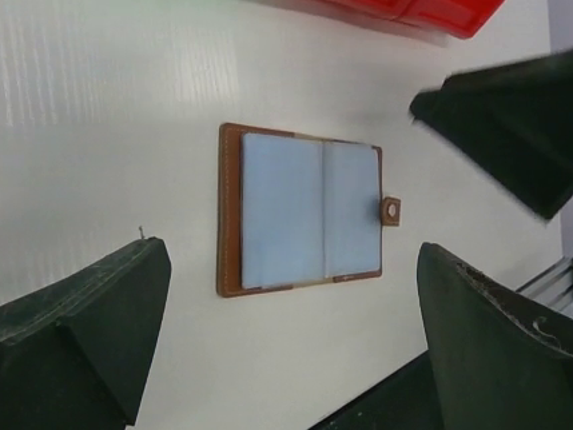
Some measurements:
In camera coordinates, point (x=416, y=2) has a depth of 36.4 centimeters.
From the lens, the holder @ (x=291, y=257) is about 33.9 centimeters away.
Comparing point (x=103, y=114) and point (x=309, y=247), the smaller distance from the camera belongs to point (x=103, y=114).
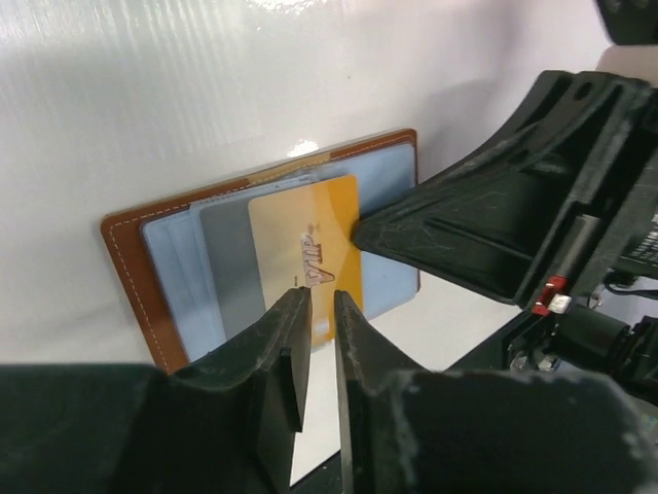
In camera coordinates, the grey card @ (x=226, y=257) has a depth of 17.1 centimeters.
From the lens, the yellow card @ (x=303, y=237) is about 18.9 centimeters away.
Comparing point (x=569, y=172) and point (x=528, y=333), the smaller distance from the camera belongs to point (x=569, y=172).
